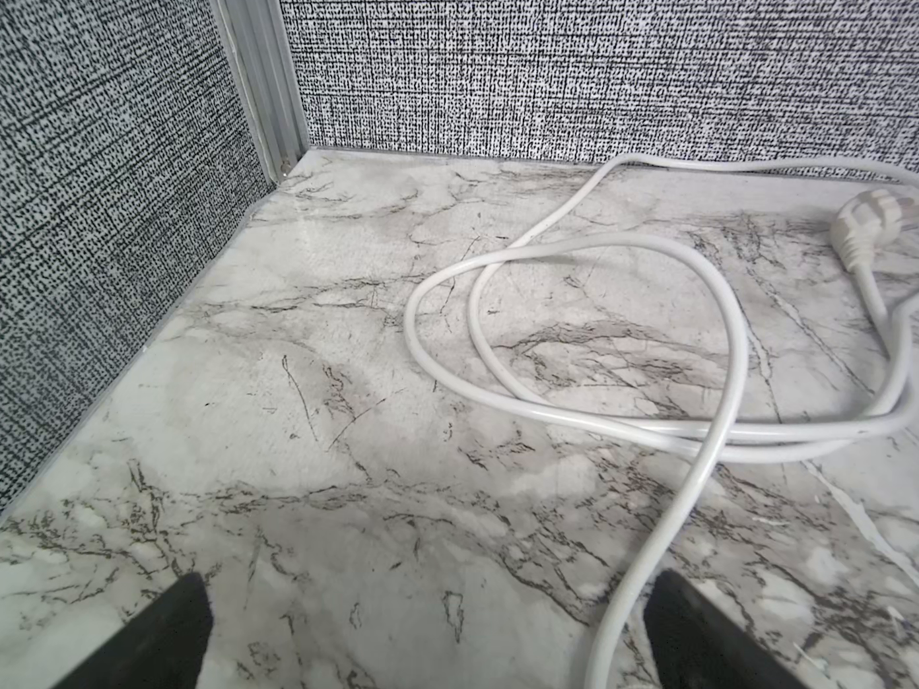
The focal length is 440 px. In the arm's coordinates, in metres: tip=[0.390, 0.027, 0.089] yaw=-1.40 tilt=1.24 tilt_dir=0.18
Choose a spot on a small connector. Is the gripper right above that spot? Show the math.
Small connector: pixel (879, 214)
Where the gripper would land: (430, 670)
Gap right in the image ≈ 0.280 m
Gap up in the image ≈ 0.210 m
Image right, in the arm's axes = (cos(yaw), sin(yaw)) = (cos(-1.40), sin(-1.40)) = (0.170, -0.985)
Image up, in the arm's axes = (-sin(yaw), cos(yaw)) = (0.985, 0.170)
Move = gap right · image right + gap up · image up = 0.280 · (0.170, -0.985) + 0.210 · (0.985, 0.170) = (0.254, -0.240) m
New position = tip + move = (0.390, 0.027) + (0.254, -0.240) = (0.644, -0.213) m
Length of the move = √(0.254² + (-0.240)²) = 0.349 m
Lined up (within 0.02 m)? 0.349 ≥ 0.02, so no
